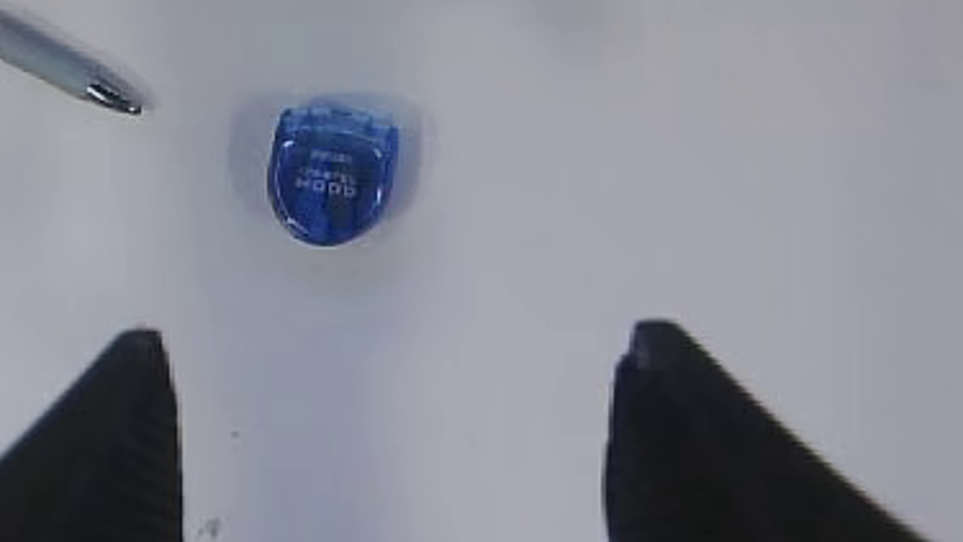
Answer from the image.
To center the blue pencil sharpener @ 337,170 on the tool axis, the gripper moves 1.0 cm left and 10.0 cm down.
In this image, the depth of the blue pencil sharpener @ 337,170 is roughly 37.1 cm.
